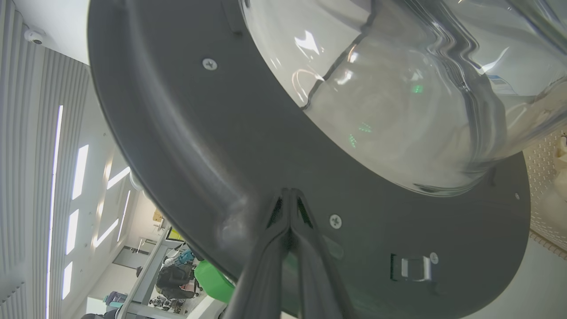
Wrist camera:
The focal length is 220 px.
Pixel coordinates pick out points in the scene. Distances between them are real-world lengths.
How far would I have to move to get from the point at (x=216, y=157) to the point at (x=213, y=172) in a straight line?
0.7cm
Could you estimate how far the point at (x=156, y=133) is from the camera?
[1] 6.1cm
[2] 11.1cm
[2] 11.1cm
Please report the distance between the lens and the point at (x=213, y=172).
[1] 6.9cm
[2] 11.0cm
[2] 11.0cm
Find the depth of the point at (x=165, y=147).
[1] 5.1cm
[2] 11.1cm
[2] 11.1cm
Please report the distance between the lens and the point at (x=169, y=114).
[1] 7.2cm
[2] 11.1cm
[2] 11.1cm
